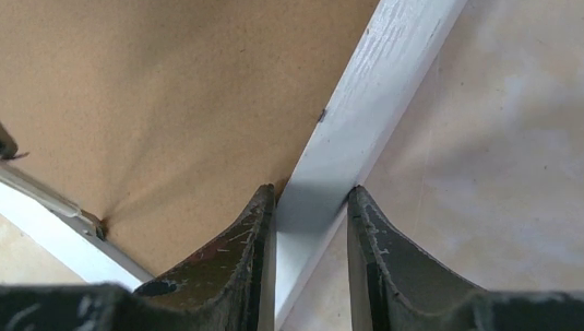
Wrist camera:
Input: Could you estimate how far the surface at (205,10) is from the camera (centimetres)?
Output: 15
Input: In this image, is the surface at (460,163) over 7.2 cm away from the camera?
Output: yes
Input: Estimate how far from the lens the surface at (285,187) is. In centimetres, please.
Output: 15
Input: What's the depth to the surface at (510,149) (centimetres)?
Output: 14
